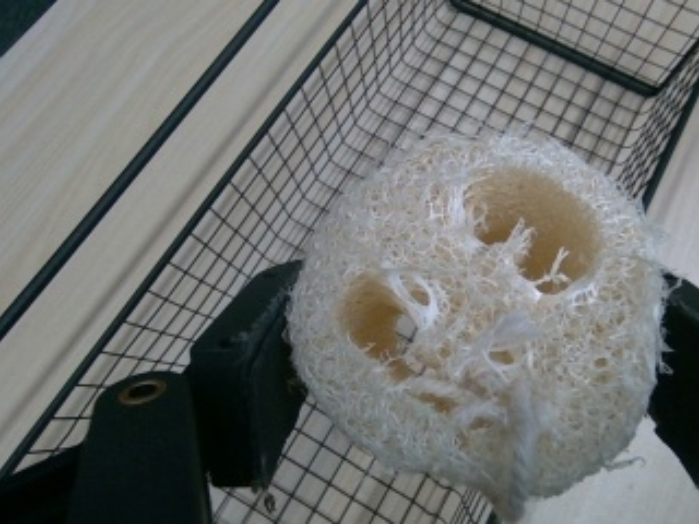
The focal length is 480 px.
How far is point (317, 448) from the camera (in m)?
0.227
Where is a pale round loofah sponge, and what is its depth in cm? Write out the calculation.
Location: (477, 308)
Edge pixels: (411, 470), (560, 147)
Apparent span = √((560 - 411)² + (470 - 147)²) = 356 px
Physical span ≈ 5.7 cm
Distance from the camera = focal length · physical span / apparent span = 480 · 5.7 / 356 = 7.7 cm
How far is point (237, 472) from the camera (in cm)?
7.2
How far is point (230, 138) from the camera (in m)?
0.271
